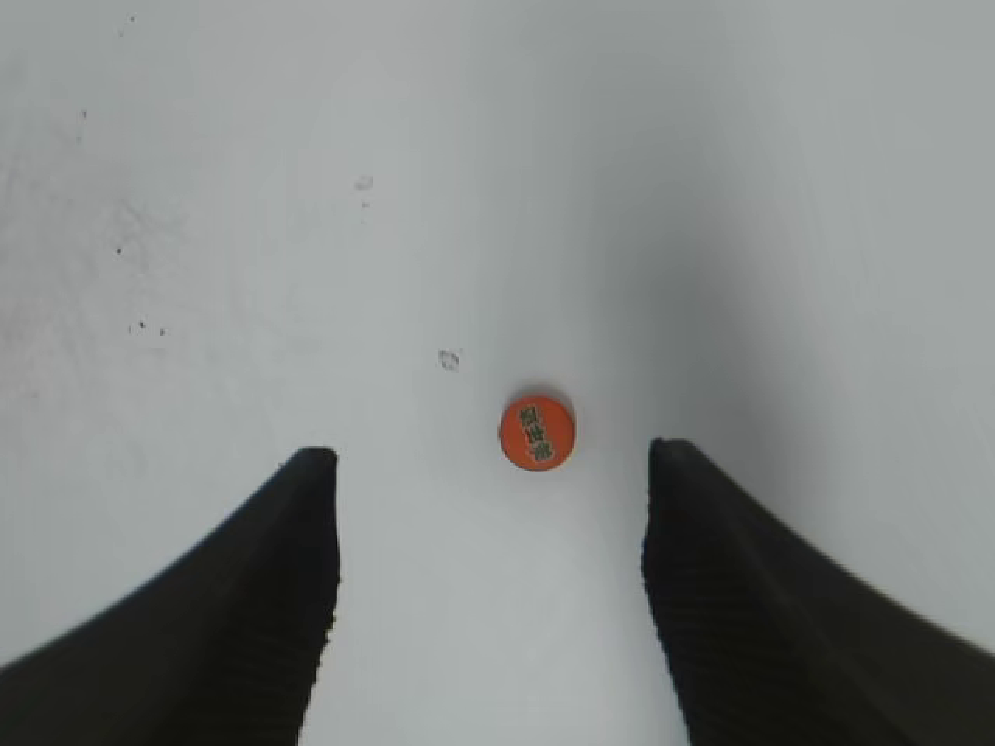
- the depth at the cap at 537,431? Answer in a sentence.
- That's 275 mm.
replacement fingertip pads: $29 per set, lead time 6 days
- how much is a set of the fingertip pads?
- $29 per set
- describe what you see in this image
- A small round orange-red object with dark markings on it sits on a pale, scuffed surface between two dark, blurry gripper fingers.
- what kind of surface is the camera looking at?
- A plain whitish-grey surface with some dark specks and scuff marks.
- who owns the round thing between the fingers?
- I can't tell who owns it from a photo.
- Any idea how wide the cap at 537,431 is? Tell me briefly.
- 28 mm wide.
